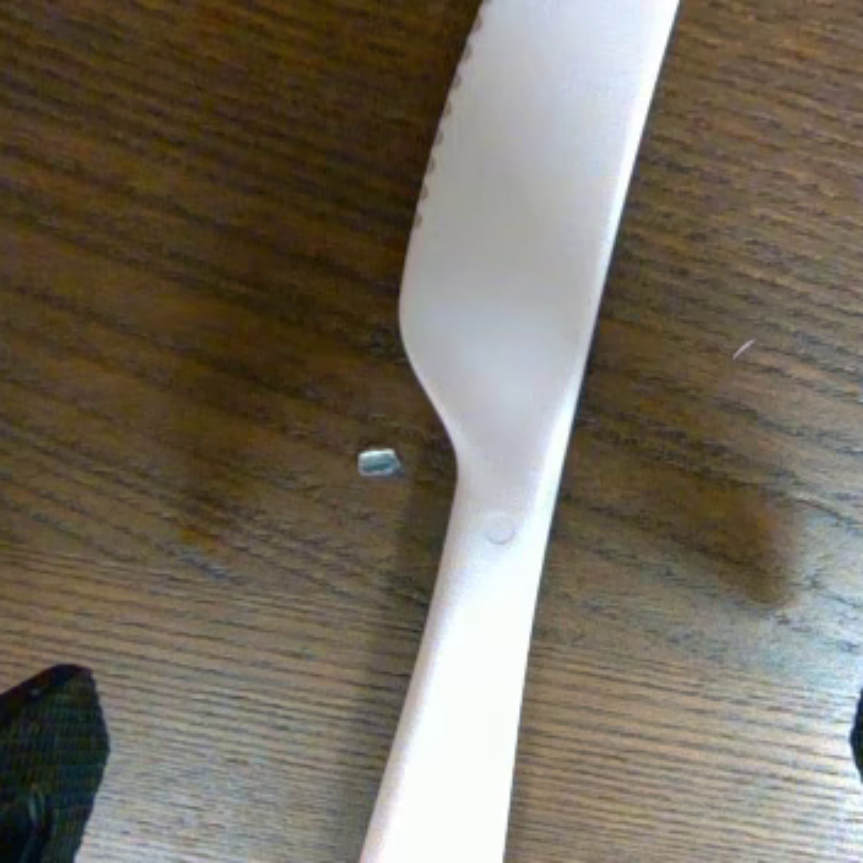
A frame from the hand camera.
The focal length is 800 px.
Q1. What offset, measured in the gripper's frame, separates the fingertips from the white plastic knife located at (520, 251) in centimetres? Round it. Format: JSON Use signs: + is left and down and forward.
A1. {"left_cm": 0, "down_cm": -5, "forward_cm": 2}

